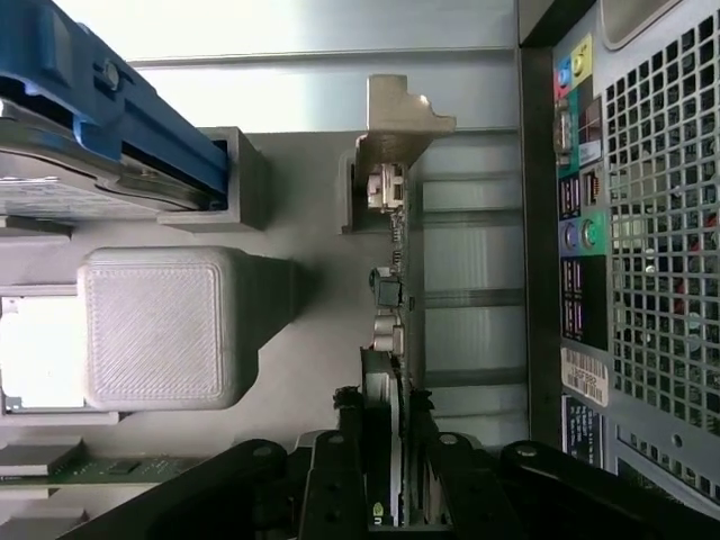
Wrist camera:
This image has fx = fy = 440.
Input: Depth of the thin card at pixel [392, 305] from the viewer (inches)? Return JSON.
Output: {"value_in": 5.7}
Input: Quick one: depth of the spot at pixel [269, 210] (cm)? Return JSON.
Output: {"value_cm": 21.3}
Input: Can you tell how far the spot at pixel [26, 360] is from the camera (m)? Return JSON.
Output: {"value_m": 0.197}
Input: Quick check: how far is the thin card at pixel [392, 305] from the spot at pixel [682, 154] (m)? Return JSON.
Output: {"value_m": 0.095}
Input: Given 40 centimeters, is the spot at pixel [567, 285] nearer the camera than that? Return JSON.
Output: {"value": true}
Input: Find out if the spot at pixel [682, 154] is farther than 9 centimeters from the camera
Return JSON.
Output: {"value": true}
